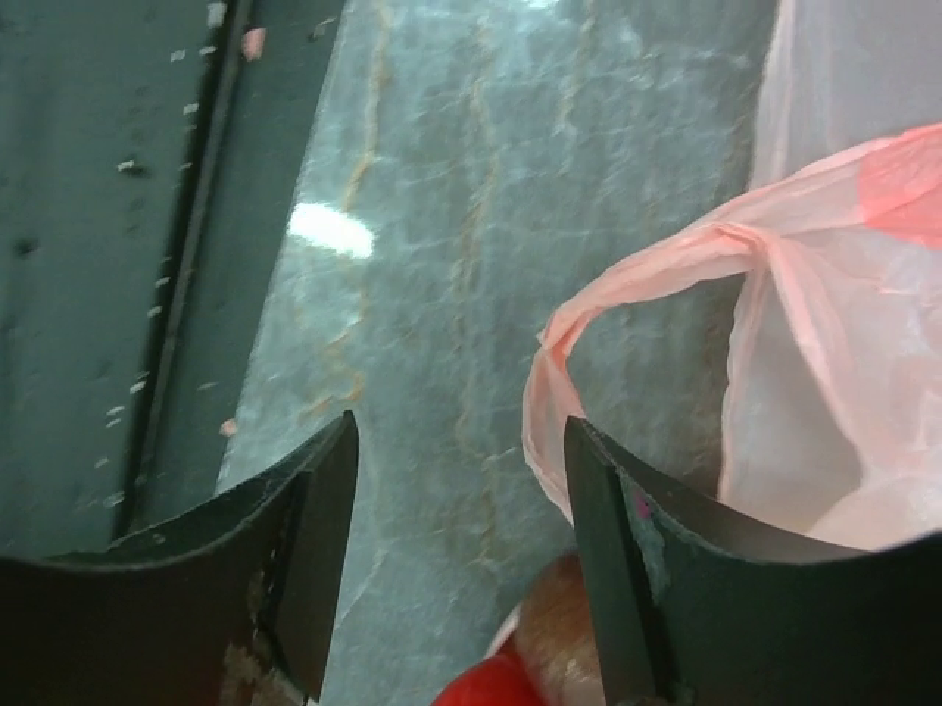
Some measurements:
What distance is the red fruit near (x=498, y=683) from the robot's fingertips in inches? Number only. 4.5
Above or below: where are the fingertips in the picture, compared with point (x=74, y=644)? above
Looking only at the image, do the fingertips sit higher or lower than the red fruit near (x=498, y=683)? higher
